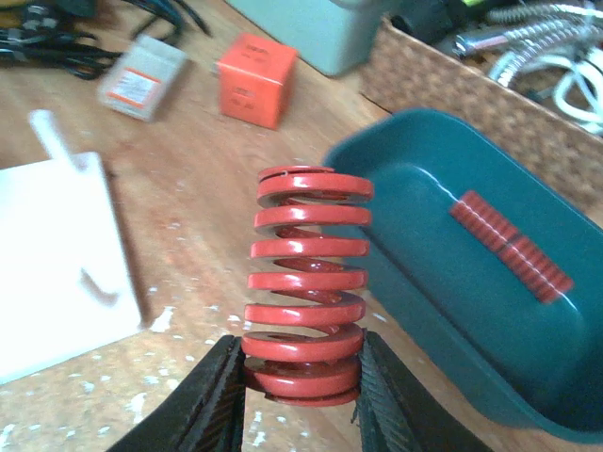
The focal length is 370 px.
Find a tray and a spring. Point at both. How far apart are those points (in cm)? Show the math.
Tray: at (522, 357), depth ≈ 27.5 cm
Spring: at (298, 369), depth ≈ 7.6 cm
Offset in the image plane ≈ 18.4 cm
Depth offset = 27.5 - 7.6 = 19.9 cm
Distance = sqrt(offset in the image plane^2 + depth offset^2) = sqrt(18.4^2 + 19.9^2) = 27.1 cm
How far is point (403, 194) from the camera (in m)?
0.344
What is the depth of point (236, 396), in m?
0.082
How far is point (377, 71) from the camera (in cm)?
38.0
